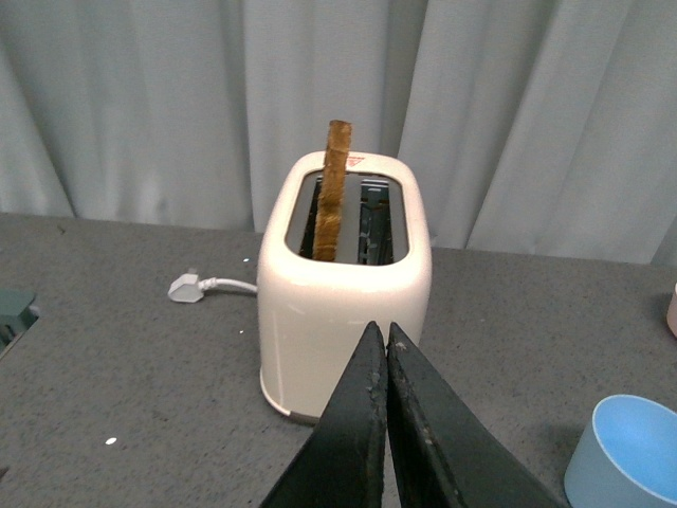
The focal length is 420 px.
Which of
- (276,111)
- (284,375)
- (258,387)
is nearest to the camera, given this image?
(284,375)

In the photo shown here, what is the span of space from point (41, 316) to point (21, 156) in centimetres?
24.8

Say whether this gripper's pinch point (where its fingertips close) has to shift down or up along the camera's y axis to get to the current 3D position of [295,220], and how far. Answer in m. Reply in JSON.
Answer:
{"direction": "up", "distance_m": 0.052}

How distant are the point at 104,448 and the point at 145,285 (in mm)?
209

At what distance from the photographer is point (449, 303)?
506 millimetres

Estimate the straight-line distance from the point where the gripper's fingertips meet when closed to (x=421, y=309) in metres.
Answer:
0.20

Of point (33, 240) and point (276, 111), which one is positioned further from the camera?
point (33, 240)

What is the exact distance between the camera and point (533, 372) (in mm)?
428

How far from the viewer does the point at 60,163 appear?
582 millimetres

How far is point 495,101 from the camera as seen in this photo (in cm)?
48.4

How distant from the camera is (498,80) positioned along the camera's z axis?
18.58 inches

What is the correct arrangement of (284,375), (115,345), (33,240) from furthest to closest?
1. (33,240)
2. (115,345)
3. (284,375)

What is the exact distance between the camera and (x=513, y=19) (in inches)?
17.22

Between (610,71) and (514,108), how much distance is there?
4.02 inches

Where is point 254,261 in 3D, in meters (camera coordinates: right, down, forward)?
(-0.108, 0.002, 0.548)

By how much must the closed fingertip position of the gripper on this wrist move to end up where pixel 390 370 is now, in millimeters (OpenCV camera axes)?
(2, 0, -18)

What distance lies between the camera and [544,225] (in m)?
0.56

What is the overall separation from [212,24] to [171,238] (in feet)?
0.90

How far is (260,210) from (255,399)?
0.29m

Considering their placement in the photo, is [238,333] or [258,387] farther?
[238,333]

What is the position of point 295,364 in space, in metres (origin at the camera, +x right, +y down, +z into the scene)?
(-0.032, 0.078, 0.315)

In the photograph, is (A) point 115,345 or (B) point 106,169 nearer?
(A) point 115,345

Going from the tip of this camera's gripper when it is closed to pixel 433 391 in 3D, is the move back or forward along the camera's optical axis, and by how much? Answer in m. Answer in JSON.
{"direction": "back", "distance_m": 0.027}

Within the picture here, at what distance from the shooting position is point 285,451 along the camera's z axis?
34.4cm

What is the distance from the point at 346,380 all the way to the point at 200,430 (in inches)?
12.82

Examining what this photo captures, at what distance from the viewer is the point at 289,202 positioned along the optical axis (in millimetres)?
344

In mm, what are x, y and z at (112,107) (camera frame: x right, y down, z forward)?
(-286, -194, 532)
